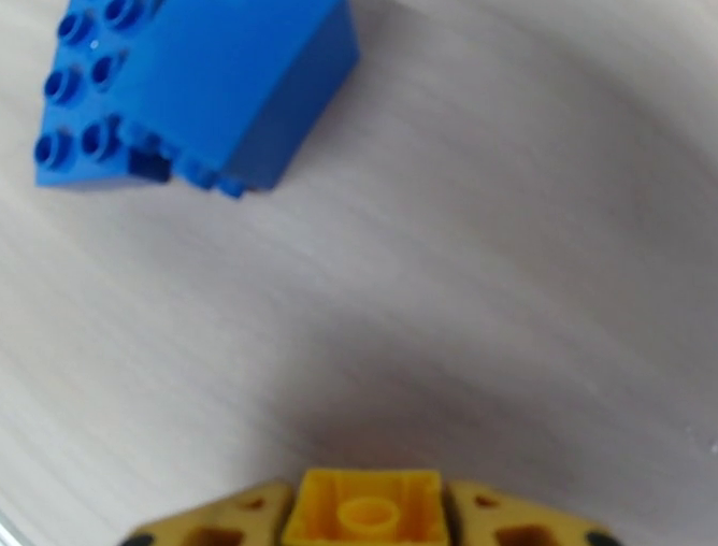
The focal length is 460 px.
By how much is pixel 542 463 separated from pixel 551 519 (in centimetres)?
3.4

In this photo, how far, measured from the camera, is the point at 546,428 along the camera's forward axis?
0.096 metres

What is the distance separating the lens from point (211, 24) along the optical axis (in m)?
0.066

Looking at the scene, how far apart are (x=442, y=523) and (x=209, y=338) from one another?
2.63 inches

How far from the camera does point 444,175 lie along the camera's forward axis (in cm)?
9.5

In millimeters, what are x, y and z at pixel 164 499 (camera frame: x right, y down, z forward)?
(-56, 65, 107)

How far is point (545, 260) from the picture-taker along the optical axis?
94mm

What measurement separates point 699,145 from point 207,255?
5.10 inches

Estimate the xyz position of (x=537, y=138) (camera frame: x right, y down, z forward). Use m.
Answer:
(0.040, -0.031, 0.093)

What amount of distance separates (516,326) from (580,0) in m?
0.086

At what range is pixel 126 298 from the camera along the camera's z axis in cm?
10.4

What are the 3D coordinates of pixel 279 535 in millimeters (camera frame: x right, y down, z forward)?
(-15, 48, 71)

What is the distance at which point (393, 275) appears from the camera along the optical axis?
97 millimetres

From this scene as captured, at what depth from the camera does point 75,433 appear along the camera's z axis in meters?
0.109

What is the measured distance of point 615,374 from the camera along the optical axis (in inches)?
3.70

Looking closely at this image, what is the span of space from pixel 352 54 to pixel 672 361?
10.8cm

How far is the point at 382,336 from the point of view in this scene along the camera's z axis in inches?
3.88

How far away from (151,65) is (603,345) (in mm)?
113
